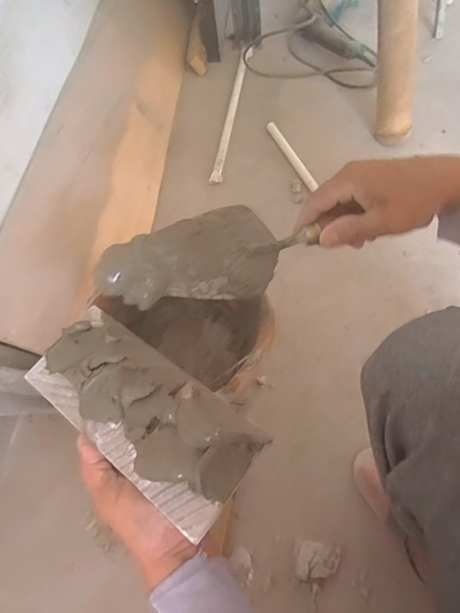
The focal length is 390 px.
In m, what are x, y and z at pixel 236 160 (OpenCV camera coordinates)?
(0.014, -0.313, 0.830)

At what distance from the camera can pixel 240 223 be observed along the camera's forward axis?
1.278 feet

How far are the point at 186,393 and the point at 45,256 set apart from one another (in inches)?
14.16

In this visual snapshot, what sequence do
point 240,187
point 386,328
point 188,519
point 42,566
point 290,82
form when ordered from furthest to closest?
point 290,82 > point 240,187 > point 386,328 > point 42,566 > point 188,519

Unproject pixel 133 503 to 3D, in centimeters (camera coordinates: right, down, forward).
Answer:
(-7.2, 14.8, 29.2)

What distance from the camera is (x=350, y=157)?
0.851 meters

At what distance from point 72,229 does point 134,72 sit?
1.441 ft

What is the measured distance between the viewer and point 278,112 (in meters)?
0.891

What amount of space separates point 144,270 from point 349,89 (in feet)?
2.812

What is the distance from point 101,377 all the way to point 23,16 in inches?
21.72

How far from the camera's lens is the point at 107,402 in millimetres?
324

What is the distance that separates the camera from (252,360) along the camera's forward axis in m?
0.476

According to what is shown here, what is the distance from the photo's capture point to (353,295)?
691 mm

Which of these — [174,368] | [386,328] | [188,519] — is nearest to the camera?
[188,519]

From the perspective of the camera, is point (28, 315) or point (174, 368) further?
point (28, 315)

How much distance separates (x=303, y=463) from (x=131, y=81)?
2.663 ft

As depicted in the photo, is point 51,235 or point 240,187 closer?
point 51,235

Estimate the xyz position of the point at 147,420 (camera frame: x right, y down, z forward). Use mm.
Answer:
(-63, 87, 296)

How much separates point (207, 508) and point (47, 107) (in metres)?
0.639

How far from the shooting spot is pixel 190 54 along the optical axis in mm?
968

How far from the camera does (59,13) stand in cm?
63.8

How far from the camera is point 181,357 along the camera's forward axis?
1.849ft

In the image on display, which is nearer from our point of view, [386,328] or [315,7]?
[386,328]
